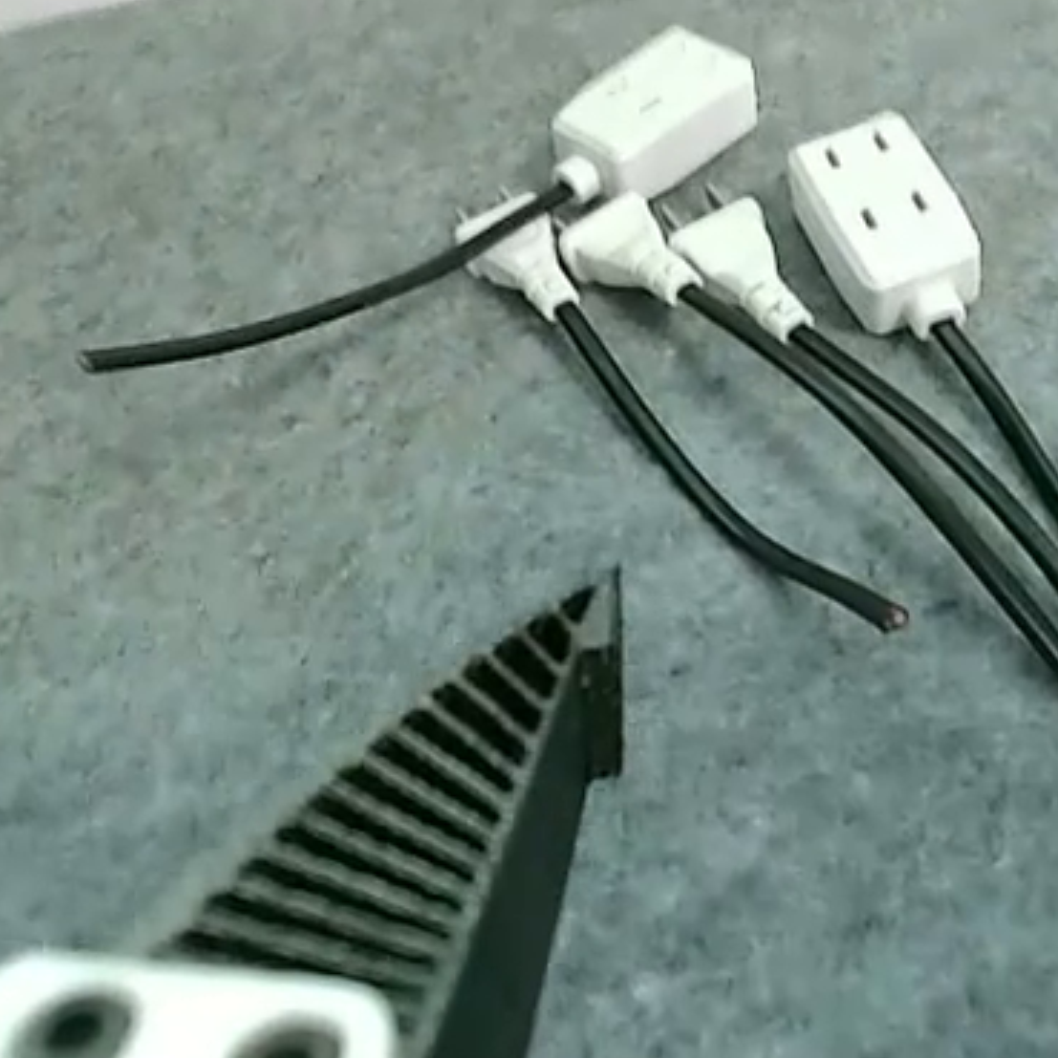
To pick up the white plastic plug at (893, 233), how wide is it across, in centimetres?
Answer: 3.2 cm.
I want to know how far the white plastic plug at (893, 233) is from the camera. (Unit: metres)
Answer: 0.280 m.
